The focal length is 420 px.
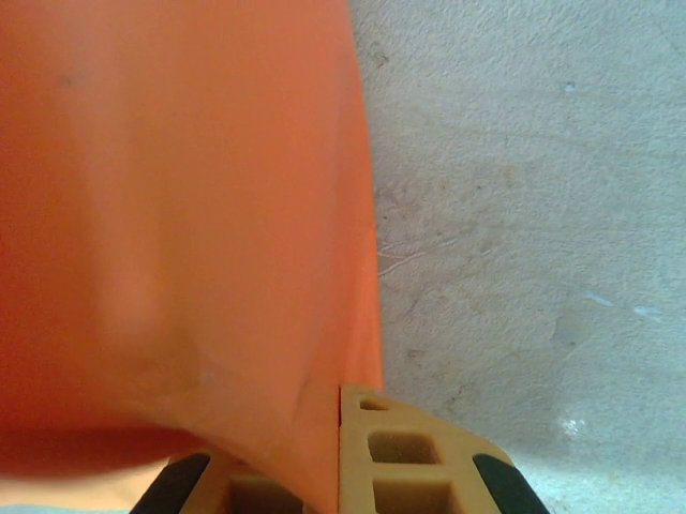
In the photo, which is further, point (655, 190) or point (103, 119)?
point (103, 119)

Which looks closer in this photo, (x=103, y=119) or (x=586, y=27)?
(x=586, y=27)

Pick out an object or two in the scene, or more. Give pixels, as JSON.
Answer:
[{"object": "paper", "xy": [183, 214]}]

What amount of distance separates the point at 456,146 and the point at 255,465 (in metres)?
0.072

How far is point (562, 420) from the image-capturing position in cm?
9.4

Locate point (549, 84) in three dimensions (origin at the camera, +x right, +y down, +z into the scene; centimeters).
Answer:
(4.2, -3.4, 8.4)

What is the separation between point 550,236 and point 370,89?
0.050 meters

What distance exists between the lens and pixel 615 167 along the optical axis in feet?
0.275

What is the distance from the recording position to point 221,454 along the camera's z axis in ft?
0.210

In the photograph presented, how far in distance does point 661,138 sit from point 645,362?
0.046m

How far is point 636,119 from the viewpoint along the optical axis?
0.082 meters

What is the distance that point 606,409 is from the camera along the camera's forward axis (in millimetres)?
91

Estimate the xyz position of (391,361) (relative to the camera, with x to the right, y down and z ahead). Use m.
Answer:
(0.012, 0.026, 0.102)

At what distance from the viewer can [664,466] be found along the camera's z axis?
0.090 m

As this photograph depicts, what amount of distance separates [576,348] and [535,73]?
5.9cm

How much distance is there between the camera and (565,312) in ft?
0.297

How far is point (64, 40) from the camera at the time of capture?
0.111 m

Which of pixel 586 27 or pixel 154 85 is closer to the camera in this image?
pixel 586 27
